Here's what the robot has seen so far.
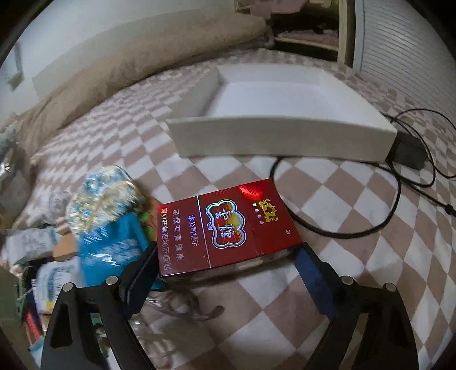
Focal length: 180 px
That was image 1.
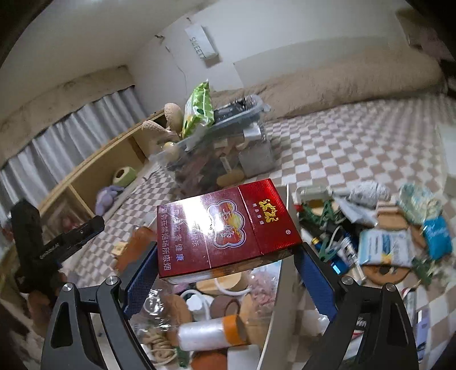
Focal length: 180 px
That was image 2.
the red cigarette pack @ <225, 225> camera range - 10.8 cm.
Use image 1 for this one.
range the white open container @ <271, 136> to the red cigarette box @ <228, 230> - 11.0 cm.
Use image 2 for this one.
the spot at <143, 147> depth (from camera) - 119.2 cm.
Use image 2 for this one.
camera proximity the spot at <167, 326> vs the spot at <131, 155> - The spot at <167, 326>.
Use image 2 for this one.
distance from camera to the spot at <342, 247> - 22.6 cm.
